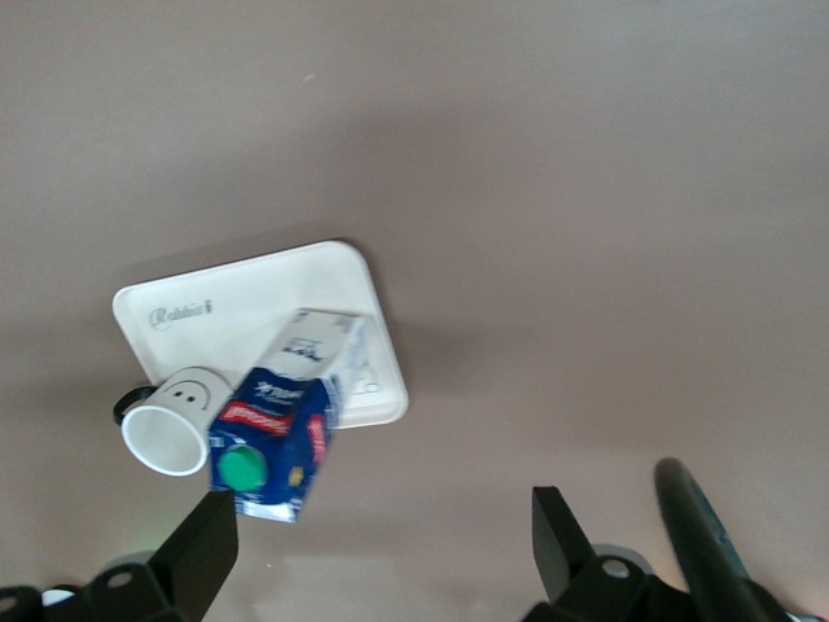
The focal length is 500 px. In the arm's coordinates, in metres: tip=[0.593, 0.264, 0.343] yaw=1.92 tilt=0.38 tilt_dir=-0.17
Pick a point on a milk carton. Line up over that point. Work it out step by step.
Milk carton: at (272, 433)
Where the gripper would land: (472, 219)
Offset right in the image ≈ -0.129 m
Offset up in the image ≈ -0.117 m
Image right, in the arm's axes = (cos(yaw), sin(yaw)) = (cos(1.92), sin(1.92)) = (-0.342, 0.940)
Image up, in the arm's axes = (-sin(yaw), cos(yaw)) = (-0.940, -0.342)
Move = offset right × image right + offset up × image up = -0.129 × (-0.342, 0.940) + (-0.117) × (-0.940, -0.342) = (0.154, -0.081) m
New position = tip + move = (0.593, 0.264) + (0.154, -0.081) = (0.747, 0.183) m
Distance to move = √(0.154² + (-0.081)²) = 0.174 m
Lined up already (within 0.02 m)? 0.174 ≥ 0.02, so no
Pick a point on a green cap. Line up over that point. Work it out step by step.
Green cap: at (242, 469)
Where the gripper would land: (472, 219)
Offset right in the image ≈ -0.144 m
Offset up in the image ≈ -0.135 m
Image right, in the arm's axes = (cos(yaw), sin(yaw)) = (cos(1.92), sin(1.92)) = (-0.342, 0.940)
Image up, in the arm's axes = (-sin(yaw), cos(yaw)) = (-0.940, -0.342)
Move = offset right × image right + offset up × image up = -0.144 × (-0.342, 0.940) + (-0.135) × (-0.940, -0.342) = (0.176, -0.089) m
New position = tip + move = (0.593, 0.264) + (0.176, -0.089) = (0.769, 0.175) m
Distance to move = √(0.176² + (-0.089)²) = 0.197 m
Lined up already (within 0.02 m)? 0.197 ≥ 0.02, so no
